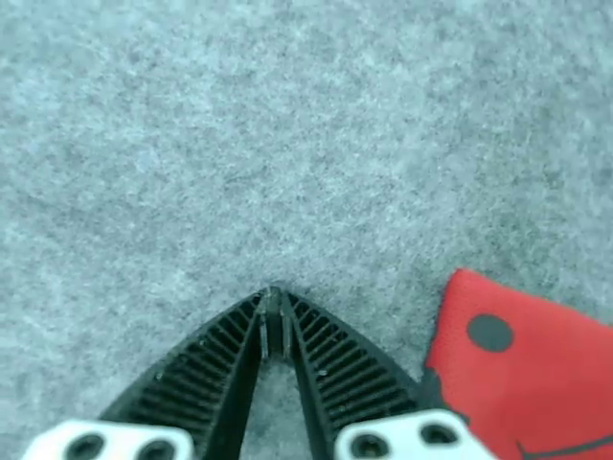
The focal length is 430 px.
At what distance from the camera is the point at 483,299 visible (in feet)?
0.382

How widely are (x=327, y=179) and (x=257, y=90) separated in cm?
3.2

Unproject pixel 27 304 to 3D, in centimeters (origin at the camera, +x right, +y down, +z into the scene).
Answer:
(-7.2, 2.1, 11.7)

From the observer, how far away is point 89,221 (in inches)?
4.67

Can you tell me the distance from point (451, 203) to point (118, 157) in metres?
0.095

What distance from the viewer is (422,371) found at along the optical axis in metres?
0.123

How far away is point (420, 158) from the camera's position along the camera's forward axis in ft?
0.417

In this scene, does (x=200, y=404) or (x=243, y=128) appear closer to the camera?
(x=200, y=404)

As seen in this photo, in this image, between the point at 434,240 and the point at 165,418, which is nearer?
the point at 165,418

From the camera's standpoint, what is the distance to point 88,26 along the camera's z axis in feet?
0.393

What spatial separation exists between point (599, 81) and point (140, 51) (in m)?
0.136

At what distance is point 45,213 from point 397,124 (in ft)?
0.330

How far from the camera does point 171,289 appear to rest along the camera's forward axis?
0.120 m

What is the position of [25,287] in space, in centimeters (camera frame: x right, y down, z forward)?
(-7.2, 1.7, 11.7)

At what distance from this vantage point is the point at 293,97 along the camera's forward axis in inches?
4.90

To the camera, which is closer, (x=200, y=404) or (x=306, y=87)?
(x=200, y=404)

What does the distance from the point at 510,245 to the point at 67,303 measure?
12.6 cm

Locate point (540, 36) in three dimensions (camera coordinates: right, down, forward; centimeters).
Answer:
(7.4, -5.7, 13.1)

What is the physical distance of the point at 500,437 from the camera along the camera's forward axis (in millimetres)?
109

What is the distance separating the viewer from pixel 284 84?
0.124 meters

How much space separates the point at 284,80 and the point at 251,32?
17mm
